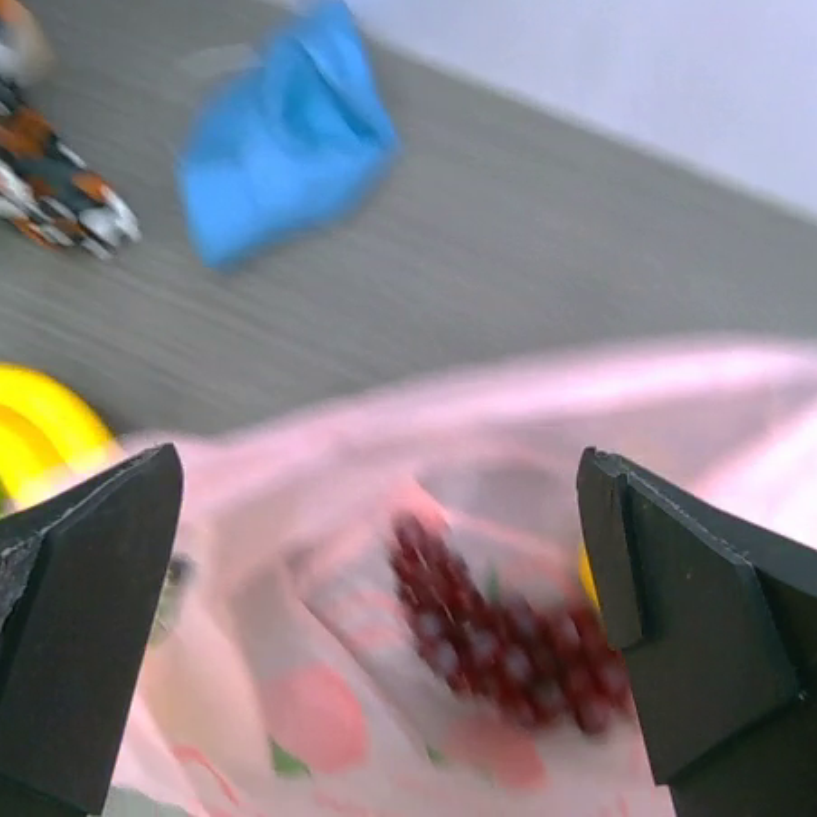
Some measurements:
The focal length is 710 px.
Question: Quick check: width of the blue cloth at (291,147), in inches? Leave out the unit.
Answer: 7.0

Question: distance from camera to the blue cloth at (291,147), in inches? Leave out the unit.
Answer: 22.7

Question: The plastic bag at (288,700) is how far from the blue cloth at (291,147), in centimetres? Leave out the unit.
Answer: 41.6

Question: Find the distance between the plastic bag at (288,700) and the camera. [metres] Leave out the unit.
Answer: 0.451

